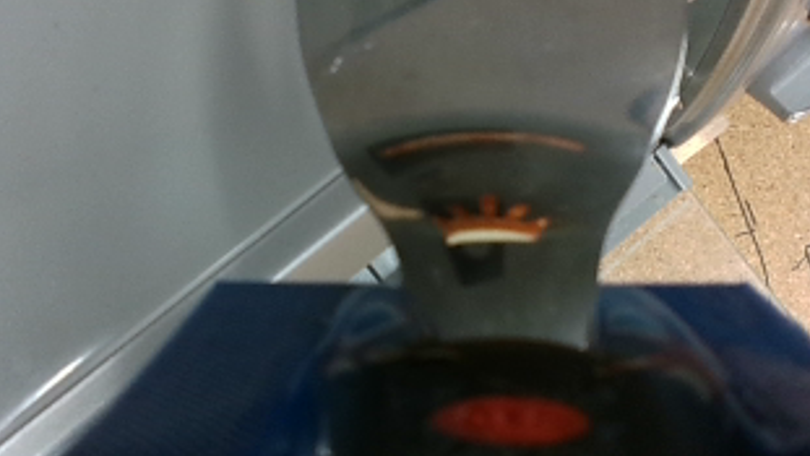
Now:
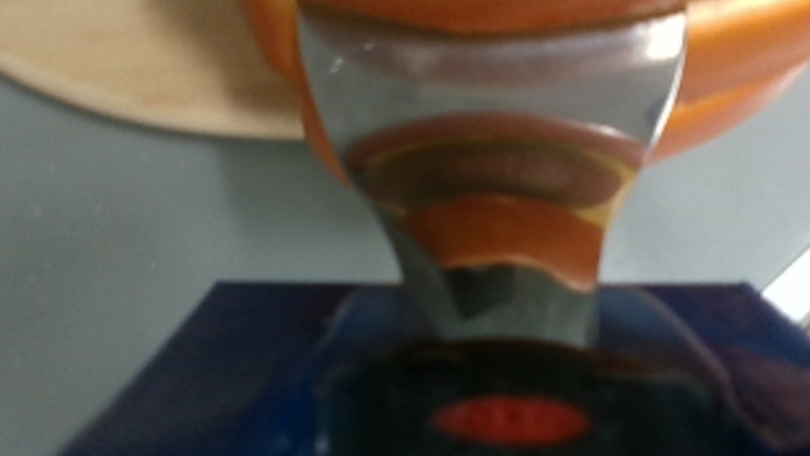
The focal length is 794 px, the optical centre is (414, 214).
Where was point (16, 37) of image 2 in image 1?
out of view
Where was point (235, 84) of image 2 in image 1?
out of view
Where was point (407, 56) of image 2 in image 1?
moved
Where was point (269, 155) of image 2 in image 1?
out of view
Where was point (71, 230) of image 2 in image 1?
out of view
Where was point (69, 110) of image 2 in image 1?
out of view
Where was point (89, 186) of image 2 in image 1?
out of view
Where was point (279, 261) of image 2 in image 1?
out of view
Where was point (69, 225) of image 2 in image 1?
out of view
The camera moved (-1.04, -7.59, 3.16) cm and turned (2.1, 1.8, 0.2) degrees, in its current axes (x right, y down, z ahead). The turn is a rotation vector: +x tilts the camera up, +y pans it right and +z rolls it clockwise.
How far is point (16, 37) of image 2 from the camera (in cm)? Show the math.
Same point in image 1: out of view, so can't triangulate
Estimated depth ≈ 13.1 cm
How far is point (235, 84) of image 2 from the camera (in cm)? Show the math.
Same point in image 1: out of view, so can't triangulate
Estimated depth ≈ 13.0 cm
